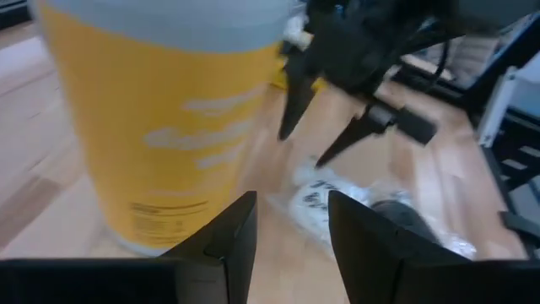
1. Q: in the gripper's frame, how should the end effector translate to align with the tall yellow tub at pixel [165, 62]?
Left by 0.047 meters / up by 0.053 meters.
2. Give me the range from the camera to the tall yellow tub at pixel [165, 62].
About 0.095 meters.
